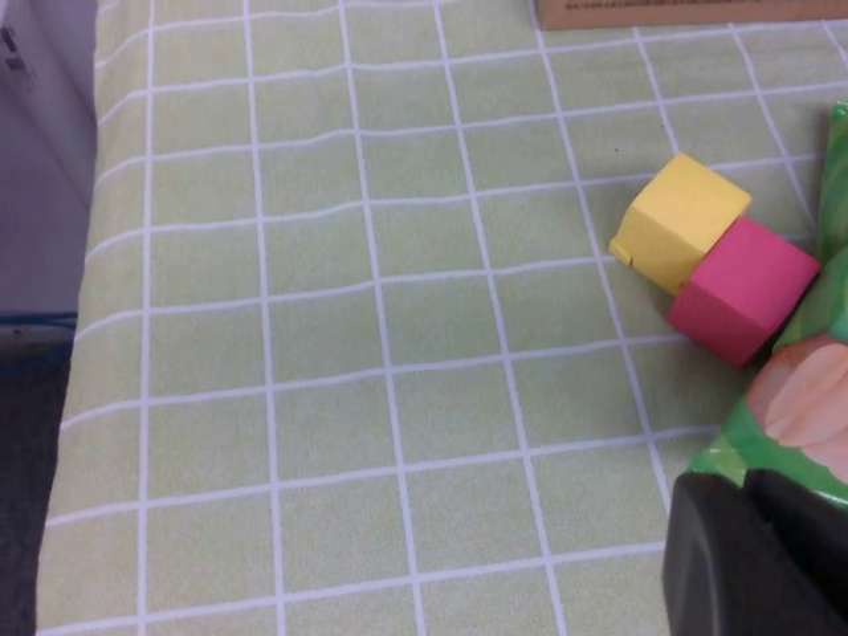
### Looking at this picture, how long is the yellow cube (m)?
0.050

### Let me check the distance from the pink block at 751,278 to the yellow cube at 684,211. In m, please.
0.038

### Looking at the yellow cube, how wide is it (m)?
0.035

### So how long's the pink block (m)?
0.052

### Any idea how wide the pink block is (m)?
0.037

